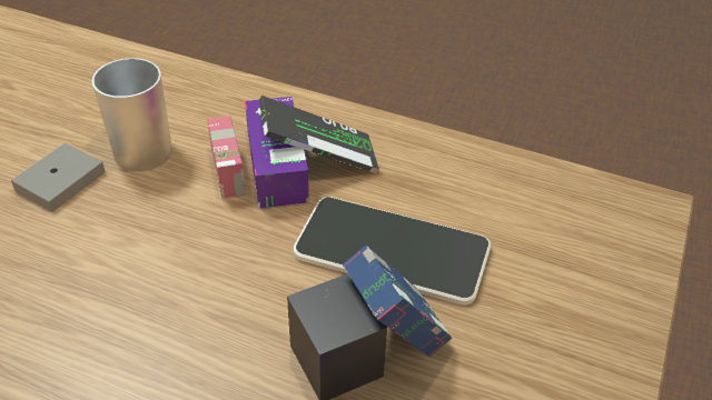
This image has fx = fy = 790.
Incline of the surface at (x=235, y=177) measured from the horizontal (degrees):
90°
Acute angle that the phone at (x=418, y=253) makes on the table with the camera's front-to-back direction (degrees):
72°
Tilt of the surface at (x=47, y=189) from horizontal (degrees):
0°
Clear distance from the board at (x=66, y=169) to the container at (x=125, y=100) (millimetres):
14 mm
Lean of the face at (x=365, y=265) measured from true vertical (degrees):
57°
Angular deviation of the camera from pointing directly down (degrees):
46°
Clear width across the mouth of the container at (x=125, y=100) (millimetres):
57 mm
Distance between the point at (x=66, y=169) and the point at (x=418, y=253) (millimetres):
335 mm
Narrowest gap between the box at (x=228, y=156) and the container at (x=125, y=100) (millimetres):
37 mm
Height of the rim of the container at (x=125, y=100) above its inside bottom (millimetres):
87 mm
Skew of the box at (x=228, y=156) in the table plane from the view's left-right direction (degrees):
75°
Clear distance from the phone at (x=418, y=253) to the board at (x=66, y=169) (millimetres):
205 mm
